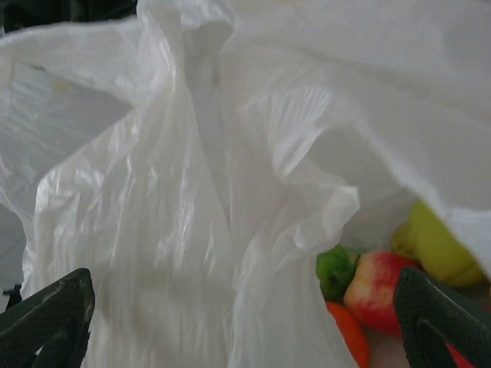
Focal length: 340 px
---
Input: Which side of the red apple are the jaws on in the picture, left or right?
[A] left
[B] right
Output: A
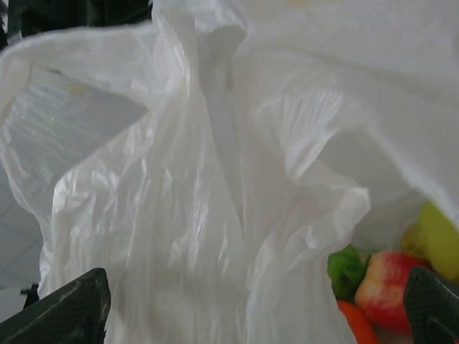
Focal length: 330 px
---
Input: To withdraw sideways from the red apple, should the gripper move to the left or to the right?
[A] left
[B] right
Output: A
